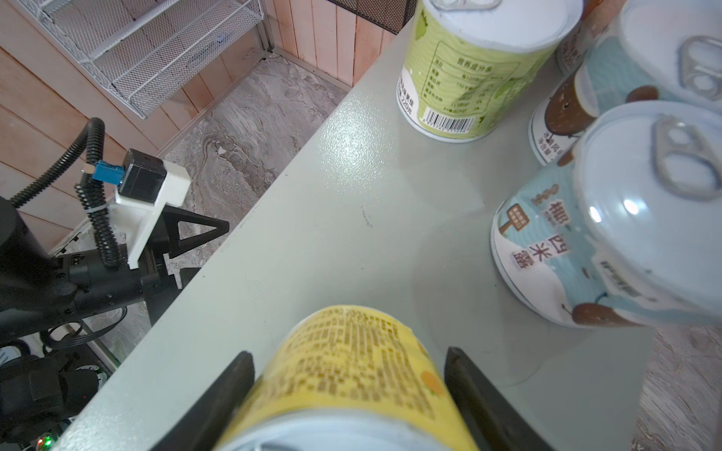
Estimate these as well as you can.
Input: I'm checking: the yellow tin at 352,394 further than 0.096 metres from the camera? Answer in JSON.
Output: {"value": false}
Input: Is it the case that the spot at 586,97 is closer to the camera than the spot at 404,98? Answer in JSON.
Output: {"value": true}
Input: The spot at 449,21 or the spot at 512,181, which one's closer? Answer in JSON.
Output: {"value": "spot at 449,21"}
